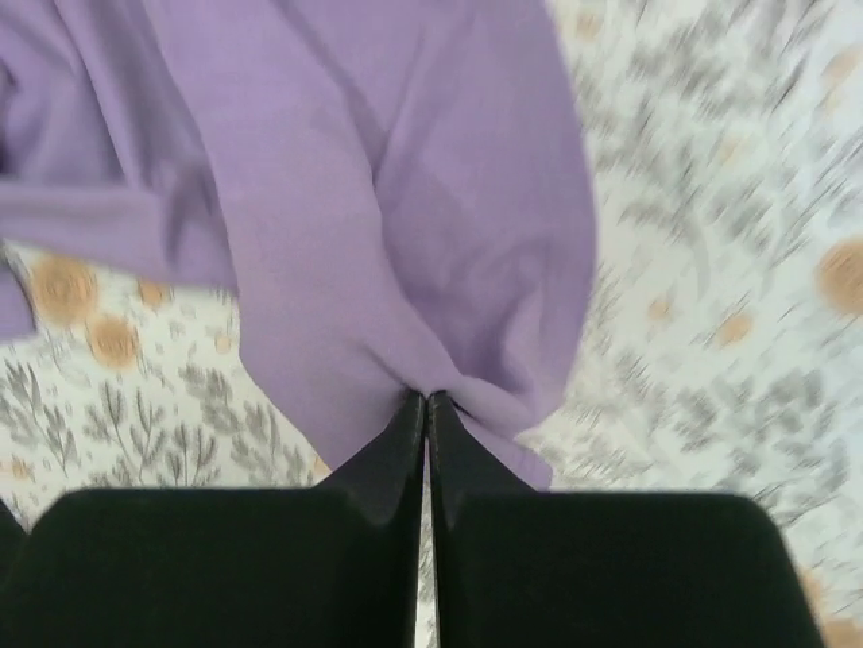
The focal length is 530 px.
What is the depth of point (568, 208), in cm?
27.9
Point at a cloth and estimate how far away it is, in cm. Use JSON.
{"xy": [364, 168], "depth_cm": 25.2}
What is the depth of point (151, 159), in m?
0.26
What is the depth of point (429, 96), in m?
0.27
